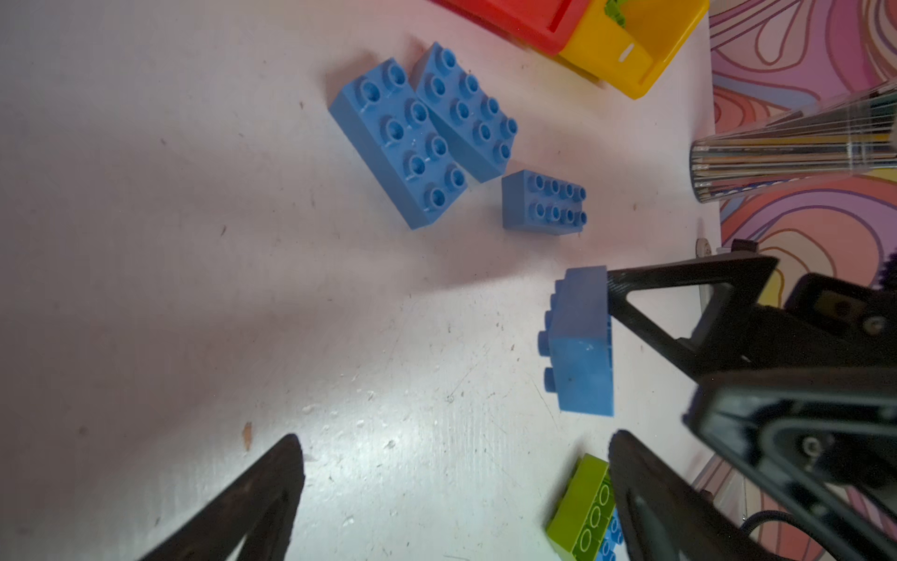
Q: Given the gripper's current pointing direction, how far ahead of the fingertips is the yellow bin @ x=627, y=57? Reply in plain English.
A: The yellow bin: 213 millimeters.
Q: Is the blue brick @ x=378, y=111 on the gripper's line, within 40 millimeters?
A: no
Q: Relative to the gripper, how far over to the left or right is the blue lego @ x=540, y=201? Reply in plain English.
A: For the blue lego @ x=540, y=201: 56 millimeters right.
Q: Determine the axial distance between the fingertips and the blue lego @ x=540, y=201. Reply in plain English.
A: I'd say 130 millimeters.
